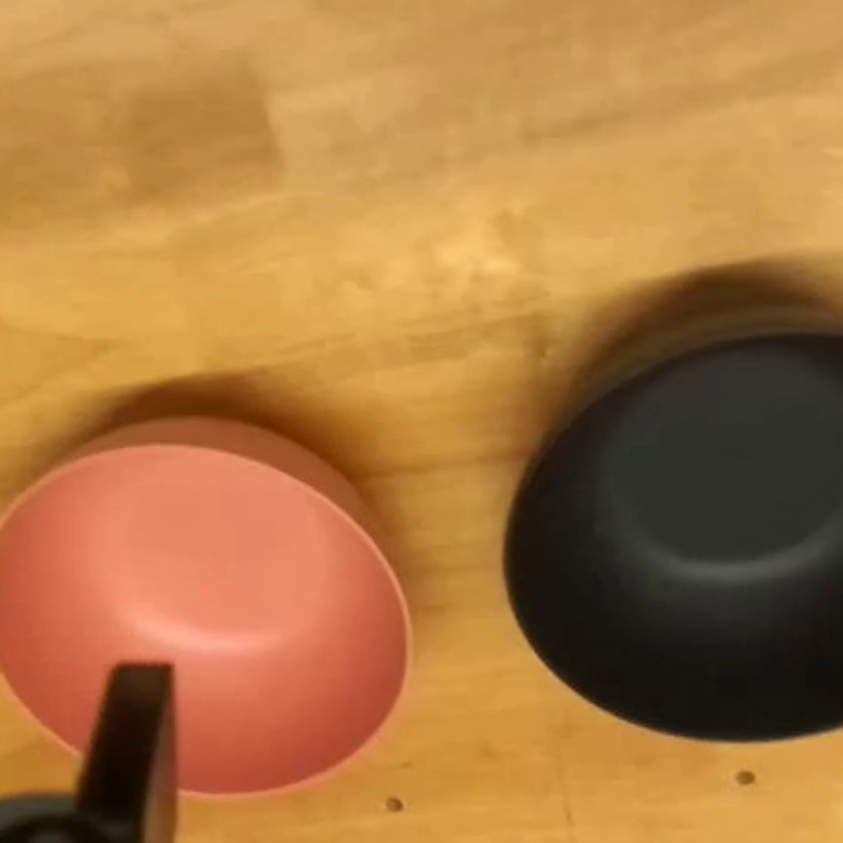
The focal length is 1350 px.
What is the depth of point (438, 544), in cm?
55.3
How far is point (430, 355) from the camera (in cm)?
50.7
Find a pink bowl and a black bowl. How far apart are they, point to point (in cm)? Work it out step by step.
Pink bowl: at (206, 573), depth ~ 57.6 cm
Black bowl: at (764, 528), depth ~ 52.3 cm
Gap in the image plane ~ 22.1 cm
Depth gap = 57.6 - 52.3 = 5.3 cm
Distance = sqrt(gap in the image plane**2 + depth gap**2) = sqrt(22.1**2 + 5.3**2) = 22.7 cm
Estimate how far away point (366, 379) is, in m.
0.52
